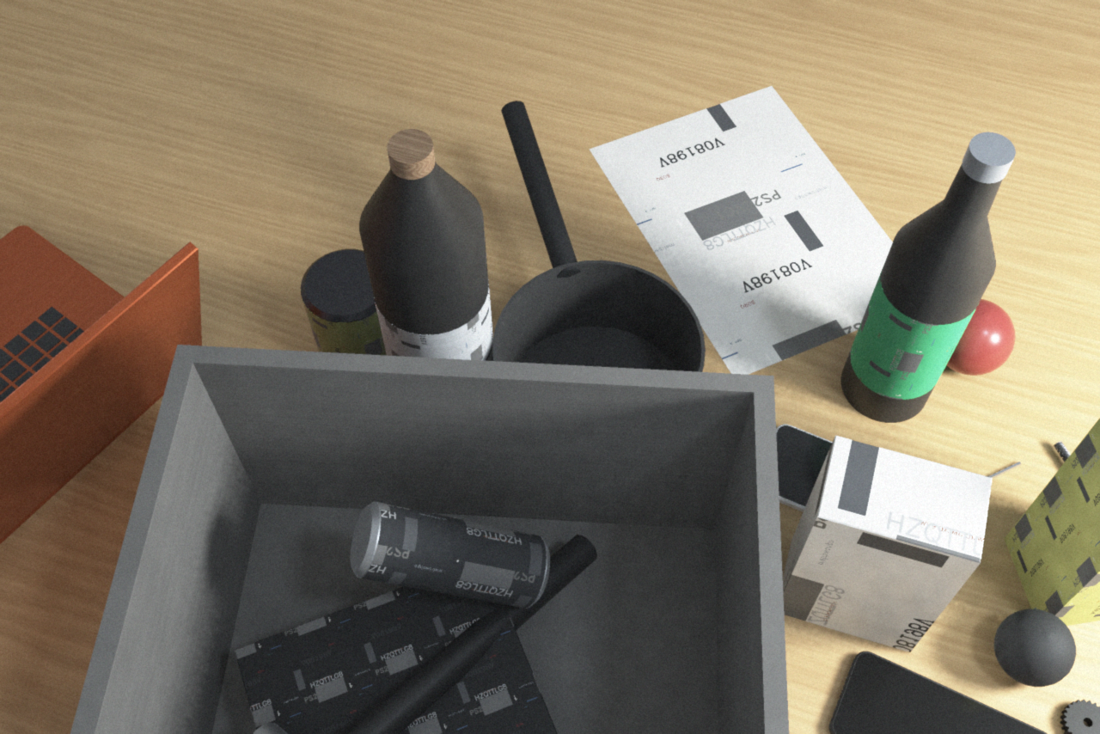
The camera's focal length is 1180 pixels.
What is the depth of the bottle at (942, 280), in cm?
83.6
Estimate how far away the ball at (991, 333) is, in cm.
98.6
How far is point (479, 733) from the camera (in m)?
0.819
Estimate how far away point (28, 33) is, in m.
1.273
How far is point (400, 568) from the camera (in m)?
0.801
